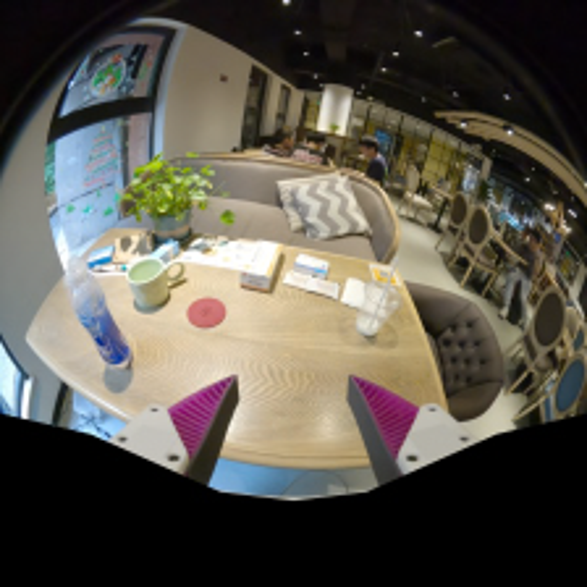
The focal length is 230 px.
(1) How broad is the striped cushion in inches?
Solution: 18.0 inches
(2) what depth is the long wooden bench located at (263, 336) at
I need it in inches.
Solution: 19.0 inches
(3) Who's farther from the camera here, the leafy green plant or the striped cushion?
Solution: the striped cushion
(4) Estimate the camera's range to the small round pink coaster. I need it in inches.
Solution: 19.8 inches
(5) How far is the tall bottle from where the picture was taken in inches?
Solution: 11.7 inches
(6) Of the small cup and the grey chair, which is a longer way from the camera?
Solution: the grey chair
